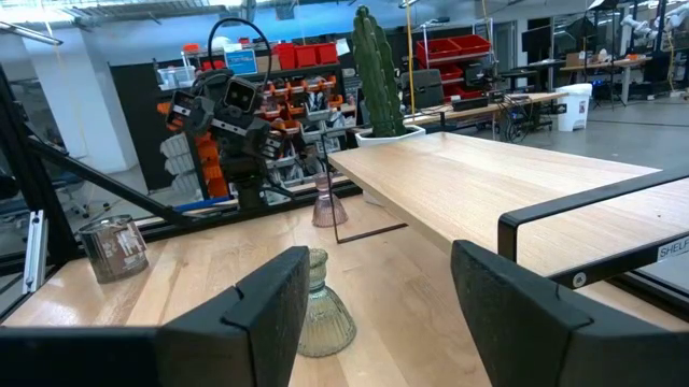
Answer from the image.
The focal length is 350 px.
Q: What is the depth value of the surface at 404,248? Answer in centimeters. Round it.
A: approx. 52 centimeters
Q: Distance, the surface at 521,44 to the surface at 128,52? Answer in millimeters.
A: approx. 5105 millimeters
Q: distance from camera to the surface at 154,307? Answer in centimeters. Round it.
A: approx. 47 centimeters
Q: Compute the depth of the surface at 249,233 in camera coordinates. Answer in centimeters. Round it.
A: approx. 68 centimeters
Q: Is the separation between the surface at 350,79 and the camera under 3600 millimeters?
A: yep
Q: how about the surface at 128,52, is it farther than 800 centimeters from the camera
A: nope
